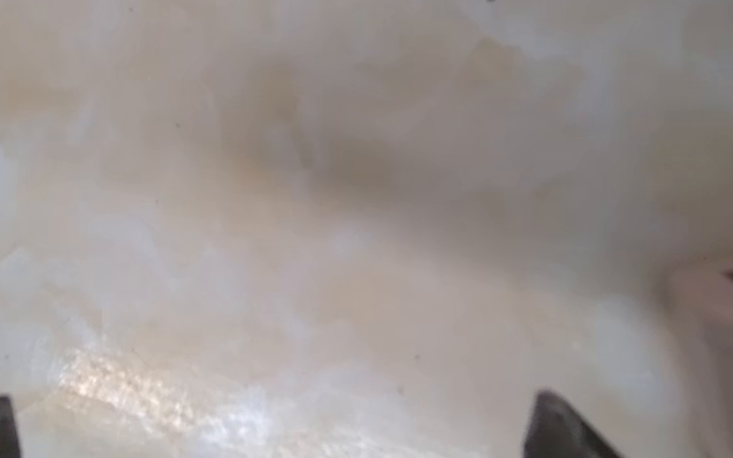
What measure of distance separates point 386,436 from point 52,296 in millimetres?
85

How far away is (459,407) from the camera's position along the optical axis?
15.0 centimetres

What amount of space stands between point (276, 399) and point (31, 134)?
0.083 metres

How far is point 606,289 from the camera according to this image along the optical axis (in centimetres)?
14.1

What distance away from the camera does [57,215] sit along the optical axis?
0.492 ft

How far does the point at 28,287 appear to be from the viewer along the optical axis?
0.507ft

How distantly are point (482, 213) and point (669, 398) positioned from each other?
0.049 meters

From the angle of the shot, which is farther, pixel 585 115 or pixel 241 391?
pixel 241 391

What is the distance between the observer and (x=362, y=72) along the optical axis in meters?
0.136

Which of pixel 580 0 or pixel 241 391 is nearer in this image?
pixel 580 0

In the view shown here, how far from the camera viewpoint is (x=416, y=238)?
0.468 feet

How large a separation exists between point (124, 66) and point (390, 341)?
0.275ft

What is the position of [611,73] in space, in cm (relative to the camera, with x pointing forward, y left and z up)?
(13.1, -4.8, 3.0)

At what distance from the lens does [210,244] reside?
14.7 cm

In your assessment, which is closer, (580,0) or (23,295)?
(580,0)

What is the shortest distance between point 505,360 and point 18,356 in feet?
0.381

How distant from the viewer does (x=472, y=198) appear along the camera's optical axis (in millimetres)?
140

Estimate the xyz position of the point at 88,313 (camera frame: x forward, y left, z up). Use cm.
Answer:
(15.4, 6.8, -1.9)

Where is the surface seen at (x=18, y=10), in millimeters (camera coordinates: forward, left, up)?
(140, 85, 49)

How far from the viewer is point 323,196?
0.142m

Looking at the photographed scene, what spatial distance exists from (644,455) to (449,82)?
7.9cm
